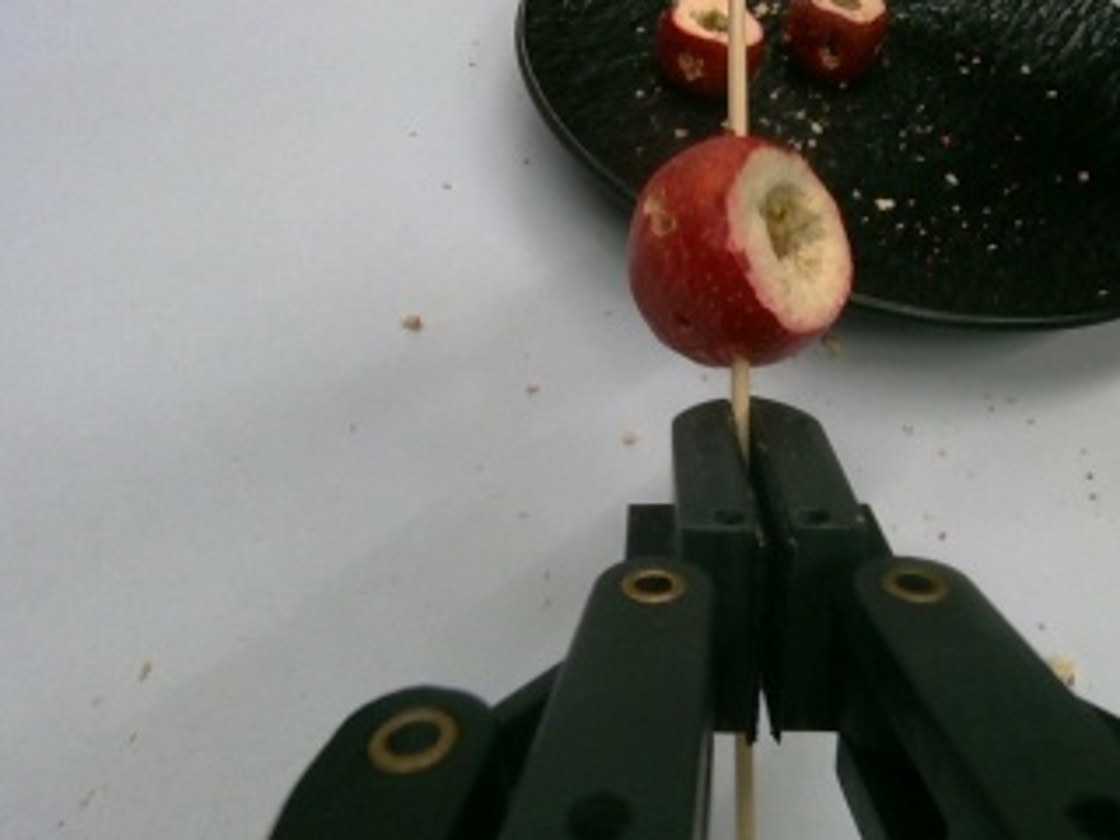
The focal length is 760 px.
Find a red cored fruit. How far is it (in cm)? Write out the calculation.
Pixel: (740, 253)
Opposite edges: (631, 252), (848, 252)
Size in the image = 848 − 631 = 217 px
Actual size ≈ 2.5 cm
Depth = focal length × actual size ÷ size in the image = 760 × 2.5 ÷ 217 = 8.8 cm
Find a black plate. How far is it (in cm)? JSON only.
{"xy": [1023, 152], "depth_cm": 22.3}
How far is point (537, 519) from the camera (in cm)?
14.7
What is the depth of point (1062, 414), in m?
0.180
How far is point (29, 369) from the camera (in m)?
0.153
